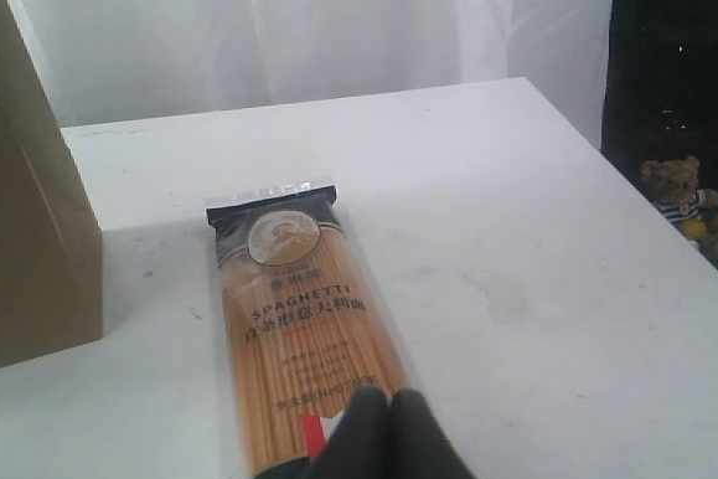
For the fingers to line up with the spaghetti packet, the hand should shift 1.6 inches to the left.
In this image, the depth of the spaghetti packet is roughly 13.2 inches.
